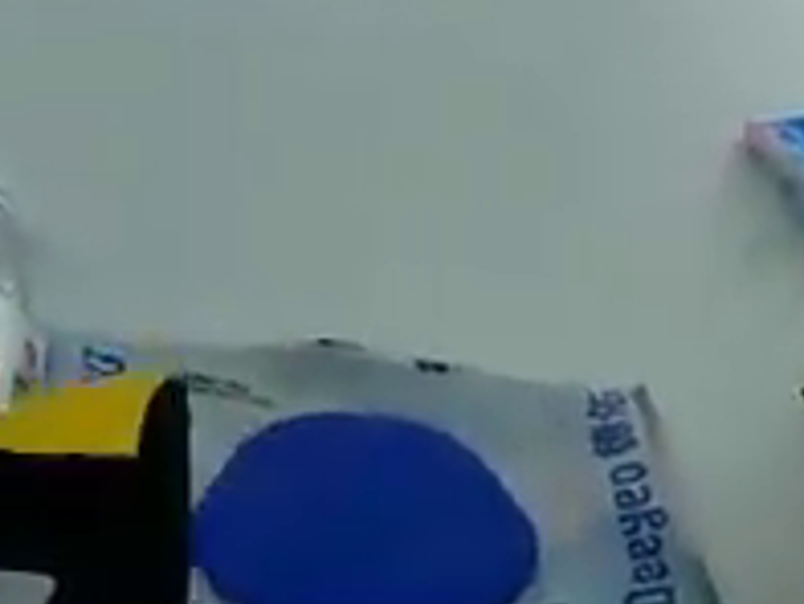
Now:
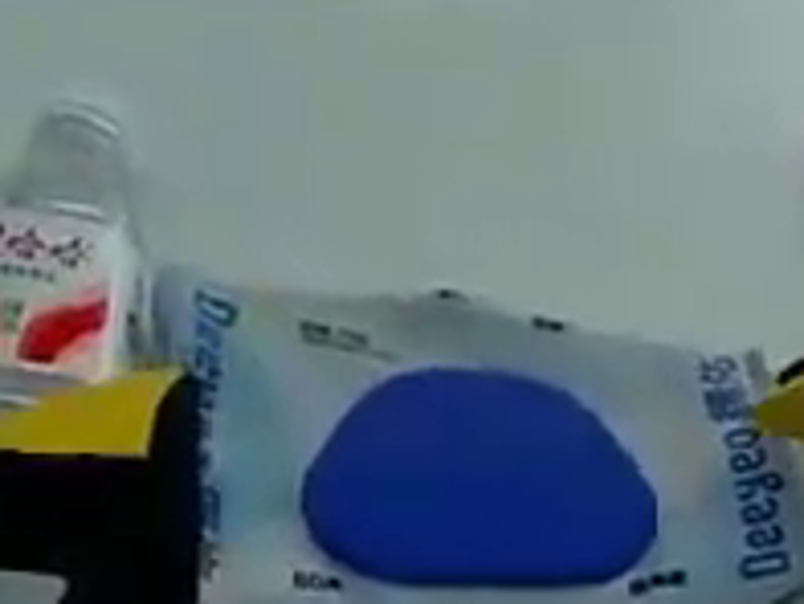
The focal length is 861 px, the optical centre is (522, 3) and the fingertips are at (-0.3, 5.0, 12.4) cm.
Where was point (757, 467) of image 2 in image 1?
[642, 503]
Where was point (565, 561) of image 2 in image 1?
[444, 596]
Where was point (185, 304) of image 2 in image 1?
[73, 361]
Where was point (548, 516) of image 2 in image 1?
[428, 553]
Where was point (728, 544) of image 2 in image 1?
[612, 580]
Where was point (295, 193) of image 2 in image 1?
[188, 246]
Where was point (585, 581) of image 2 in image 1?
out of view
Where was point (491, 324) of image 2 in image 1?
[372, 369]
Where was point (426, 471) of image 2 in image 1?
[308, 512]
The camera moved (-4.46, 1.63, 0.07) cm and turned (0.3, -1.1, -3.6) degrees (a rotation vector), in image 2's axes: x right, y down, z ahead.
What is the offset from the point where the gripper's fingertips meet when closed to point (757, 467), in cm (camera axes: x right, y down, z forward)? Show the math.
Same point in image 1: (642, 503)
Lens distortion: too large to triangulate
Estimated depth ≈ 25.3 cm
Right of the camera ≈ 7.9 cm
Down from the camera ≈ 15.7 cm
Offset = (right, down, depth) - fingertips = (7.9, 15.7, 25.3) - (-0.3, 5.0, 12.4) = (8.2, 10.7, 12.9) cm
Would closing now pinch that exact spot? no
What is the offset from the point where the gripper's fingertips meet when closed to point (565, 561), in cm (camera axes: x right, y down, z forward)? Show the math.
Same point in image 1: (444, 596)
Lens distortion: too large to triangulate
Estimated depth ≈ 21.8 cm
Right of the camera ≈ 1.3 cm
Down from the camera ≈ 16.7 cm
Offset = (right, down, depth) - fingertips = (1.3, 16.7, 21.8) - (-0.3, 5.0, 12.4) = (1.6, 11.7, 9.4) cm
Would closing now pinch that exact spot? no
